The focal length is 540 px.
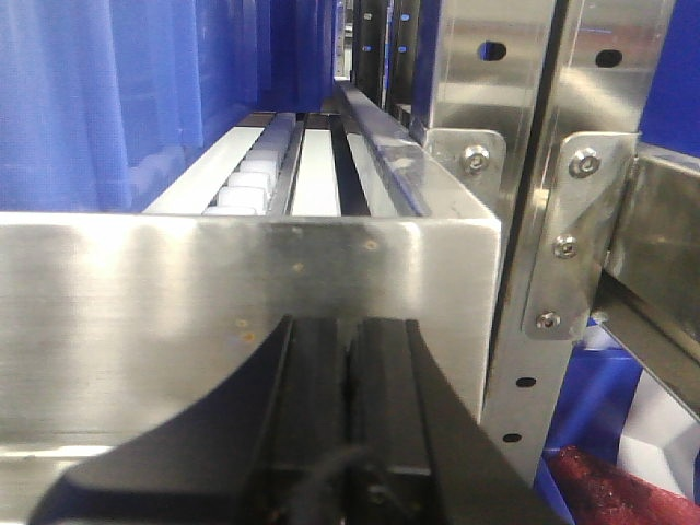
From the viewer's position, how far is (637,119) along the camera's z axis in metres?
0.261

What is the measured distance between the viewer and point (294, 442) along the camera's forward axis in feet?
0.245

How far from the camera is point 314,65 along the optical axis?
56.4 cm

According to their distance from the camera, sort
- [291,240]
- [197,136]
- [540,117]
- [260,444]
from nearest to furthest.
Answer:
[260,444] < [291,240] < [540,117] < [197,136]

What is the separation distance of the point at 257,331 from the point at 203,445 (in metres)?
0.053

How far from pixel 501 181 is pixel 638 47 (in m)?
0.081

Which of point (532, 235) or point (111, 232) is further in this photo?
point (532, 235)

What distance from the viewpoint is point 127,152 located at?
0.608 ft

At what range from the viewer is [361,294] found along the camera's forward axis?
0.381 feet

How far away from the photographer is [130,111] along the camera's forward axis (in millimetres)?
195

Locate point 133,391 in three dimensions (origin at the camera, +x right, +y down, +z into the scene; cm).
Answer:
(-4.9, 3.7, 13.2)

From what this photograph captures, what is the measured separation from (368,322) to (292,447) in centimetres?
4.2

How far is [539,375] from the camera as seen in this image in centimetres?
32.9

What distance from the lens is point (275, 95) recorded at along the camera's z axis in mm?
614

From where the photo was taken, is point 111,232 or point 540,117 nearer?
point 111,232

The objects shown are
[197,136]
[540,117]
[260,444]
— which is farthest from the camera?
[197,136]

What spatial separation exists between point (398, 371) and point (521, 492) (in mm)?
32

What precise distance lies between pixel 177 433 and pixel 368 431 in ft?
0.083

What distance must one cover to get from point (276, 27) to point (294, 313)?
48.9 cm

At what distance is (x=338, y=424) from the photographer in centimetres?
8.0

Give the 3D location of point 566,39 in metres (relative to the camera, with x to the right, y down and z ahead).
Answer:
(0.099, -0.086, 0.236)

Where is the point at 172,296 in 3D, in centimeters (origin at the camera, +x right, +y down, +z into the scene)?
(-3.7, 1.3, 12.2)
